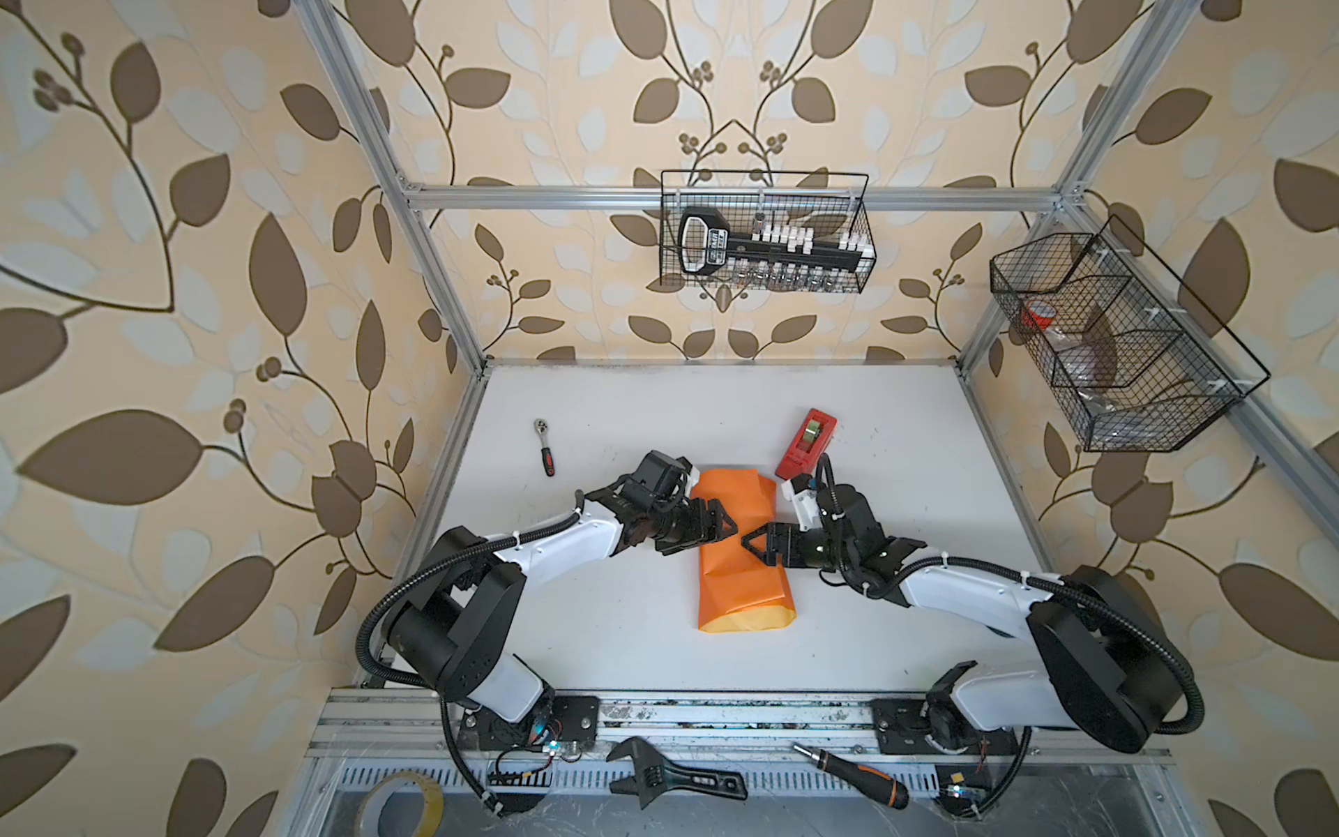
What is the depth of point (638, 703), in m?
0.783
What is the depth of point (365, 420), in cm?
86.7
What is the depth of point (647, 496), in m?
0.699
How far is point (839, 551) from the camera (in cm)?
69.6
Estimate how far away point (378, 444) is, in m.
0.897
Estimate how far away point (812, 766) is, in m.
0.715
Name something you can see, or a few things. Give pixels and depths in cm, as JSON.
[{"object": "black orange screwdriver", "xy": [874, 783], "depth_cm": 69.0}, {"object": "black adjustable wrench", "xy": [652, 774], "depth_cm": 70.8}, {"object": "aluminium front rail", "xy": [662, 739], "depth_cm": 74.3}, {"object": "red cap in basket", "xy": [1039, 317], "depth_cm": 81.9}, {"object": "clear packing tape roll", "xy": [368, 817], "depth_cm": 65.5}, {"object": "black socket set holder", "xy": [706, 245], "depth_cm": 85.7}]
